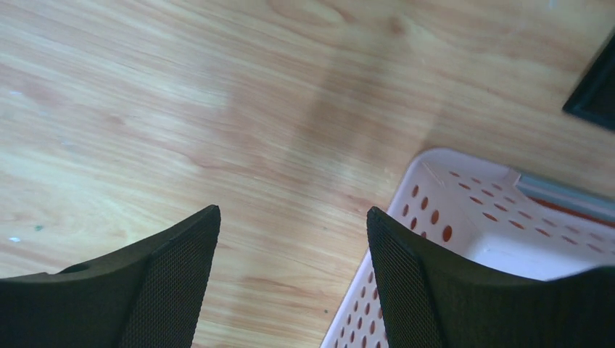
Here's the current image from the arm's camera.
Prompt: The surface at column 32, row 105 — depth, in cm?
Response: Close to 19.9 cm.

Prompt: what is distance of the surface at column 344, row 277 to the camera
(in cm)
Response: The surface at column 344, row 277 sits about 24.7 cm away.

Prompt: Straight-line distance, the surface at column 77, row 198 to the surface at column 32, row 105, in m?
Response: 0.068 m or so.

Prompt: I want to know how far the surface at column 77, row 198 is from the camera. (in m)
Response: The surface at column 77, row 198 sits about 0.225 m away.

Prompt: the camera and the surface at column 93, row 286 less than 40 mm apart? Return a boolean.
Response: false

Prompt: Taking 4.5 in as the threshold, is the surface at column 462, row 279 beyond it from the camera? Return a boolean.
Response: false

